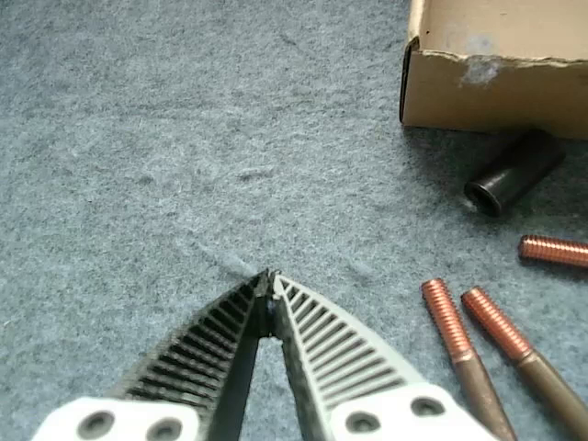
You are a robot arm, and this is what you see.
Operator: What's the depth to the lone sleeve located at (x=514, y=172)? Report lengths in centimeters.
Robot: ~15.6 cm
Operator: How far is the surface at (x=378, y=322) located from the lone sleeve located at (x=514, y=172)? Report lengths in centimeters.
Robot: ~7.6 cm
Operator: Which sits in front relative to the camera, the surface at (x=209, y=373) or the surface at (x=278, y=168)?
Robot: the surface at (x=209, y=373)
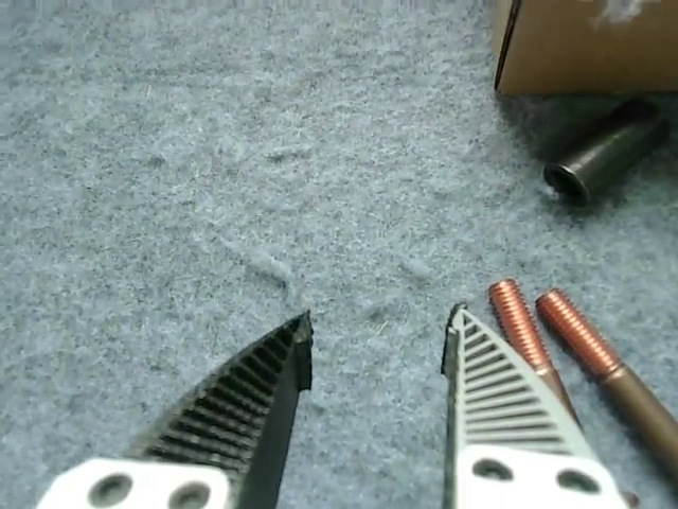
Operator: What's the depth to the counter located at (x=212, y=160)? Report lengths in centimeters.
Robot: ~18.9 cm
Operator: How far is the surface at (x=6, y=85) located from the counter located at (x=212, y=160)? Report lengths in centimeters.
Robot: ~11.6 cm
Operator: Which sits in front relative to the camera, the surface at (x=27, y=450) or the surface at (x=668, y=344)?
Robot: the surface at (x=668, y=344)
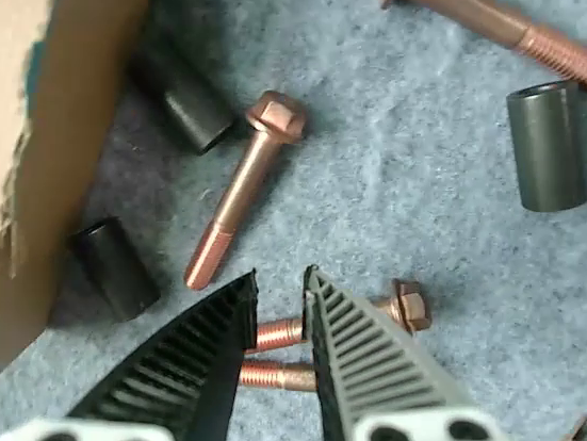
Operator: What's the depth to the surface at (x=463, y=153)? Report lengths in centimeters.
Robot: ~15.2 cm
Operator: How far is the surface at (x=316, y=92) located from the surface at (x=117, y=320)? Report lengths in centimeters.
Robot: ~10.6 cm
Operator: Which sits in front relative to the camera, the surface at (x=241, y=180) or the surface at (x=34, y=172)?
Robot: the surface at (x=34, y=172)
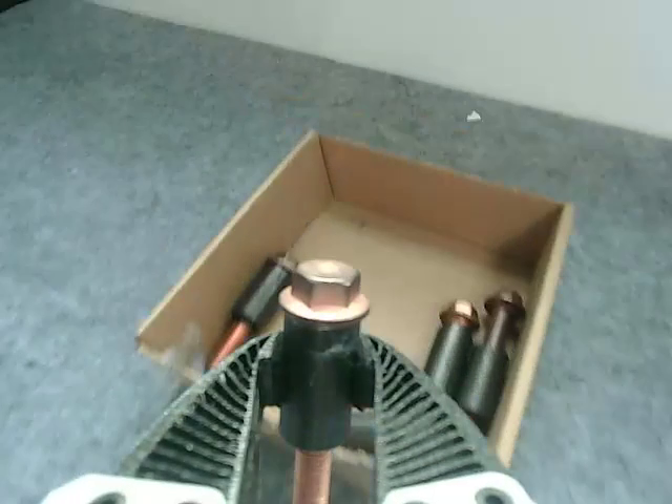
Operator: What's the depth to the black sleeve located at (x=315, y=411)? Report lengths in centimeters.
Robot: ~11.4 cm
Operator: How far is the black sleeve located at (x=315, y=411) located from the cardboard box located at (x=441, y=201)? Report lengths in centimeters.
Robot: ~19.1 cm
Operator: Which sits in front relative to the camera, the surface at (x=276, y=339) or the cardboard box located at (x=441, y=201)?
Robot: the surface at (x=276, y=339)
